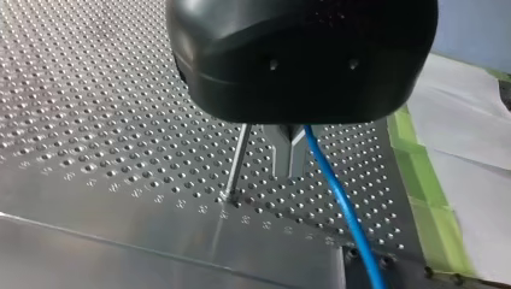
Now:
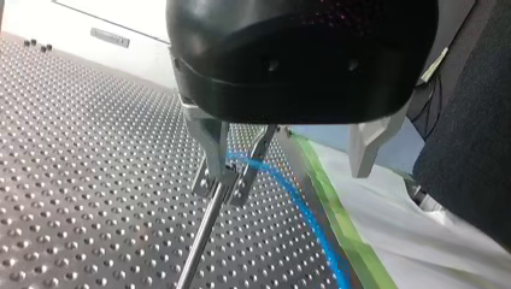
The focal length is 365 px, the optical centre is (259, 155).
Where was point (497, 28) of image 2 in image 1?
out of view
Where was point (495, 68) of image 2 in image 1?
out of view
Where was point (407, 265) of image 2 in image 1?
[459, 165]
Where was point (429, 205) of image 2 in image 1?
out of view
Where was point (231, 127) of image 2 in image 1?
hidden
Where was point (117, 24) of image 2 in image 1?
out of view
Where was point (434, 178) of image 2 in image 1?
out of view
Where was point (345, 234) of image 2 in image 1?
[400, 136]
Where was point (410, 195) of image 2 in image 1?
[502, 99]
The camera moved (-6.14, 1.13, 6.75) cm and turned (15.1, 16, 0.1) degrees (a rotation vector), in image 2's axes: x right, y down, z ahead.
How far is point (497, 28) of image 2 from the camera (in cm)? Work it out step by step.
In image 1: out of view, so can't triangulate
Estimated depth ≈ 78.1 cm
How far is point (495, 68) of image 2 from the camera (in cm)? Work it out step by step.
In image 1: out of view, so can't triangulate
Estimated depth ≈ 76.3 cm
